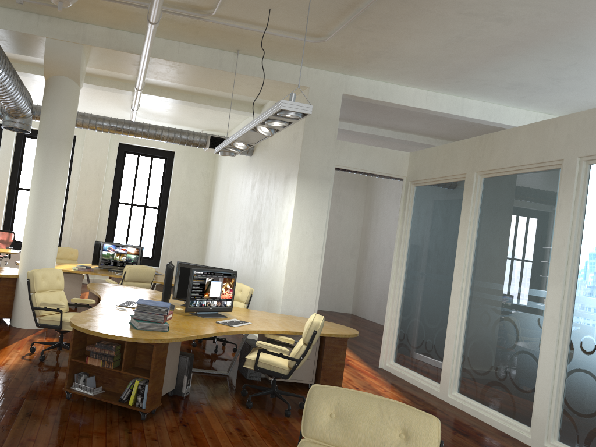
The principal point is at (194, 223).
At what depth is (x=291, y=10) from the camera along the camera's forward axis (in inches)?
240

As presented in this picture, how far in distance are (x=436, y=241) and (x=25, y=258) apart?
232 inches

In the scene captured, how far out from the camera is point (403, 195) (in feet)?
26.7

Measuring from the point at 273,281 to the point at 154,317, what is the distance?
3.86 metres

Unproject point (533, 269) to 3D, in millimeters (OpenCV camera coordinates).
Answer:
(3662, 500, 5583)

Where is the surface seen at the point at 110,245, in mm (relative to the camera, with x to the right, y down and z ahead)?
(-1683, 446, 10267)

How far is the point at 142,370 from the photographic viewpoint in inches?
185

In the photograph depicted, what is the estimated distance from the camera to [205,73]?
7.89 metres

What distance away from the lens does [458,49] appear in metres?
6.53

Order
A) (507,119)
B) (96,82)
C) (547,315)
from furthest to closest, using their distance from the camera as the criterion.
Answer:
1. (96,82)
2. (507,119)
3. (547,315)

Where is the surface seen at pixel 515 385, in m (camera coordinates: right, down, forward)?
(3.48, 1.76, 5.60)

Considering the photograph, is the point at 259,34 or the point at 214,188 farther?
the point at 214,188

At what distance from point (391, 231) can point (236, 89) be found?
24.2 ft

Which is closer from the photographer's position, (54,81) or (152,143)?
(54,81)

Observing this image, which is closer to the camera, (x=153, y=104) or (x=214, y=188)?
(x=153, y=104)

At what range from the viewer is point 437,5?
5.51m

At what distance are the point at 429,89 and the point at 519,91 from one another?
4.01ft

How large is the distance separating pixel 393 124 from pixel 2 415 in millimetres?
9119

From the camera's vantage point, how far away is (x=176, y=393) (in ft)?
17.5

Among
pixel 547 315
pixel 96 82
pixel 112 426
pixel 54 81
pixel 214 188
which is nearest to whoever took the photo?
pixel 112 426

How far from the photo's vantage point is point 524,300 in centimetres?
565

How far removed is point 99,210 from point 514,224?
33.3ft

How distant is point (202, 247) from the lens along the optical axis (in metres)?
14.6
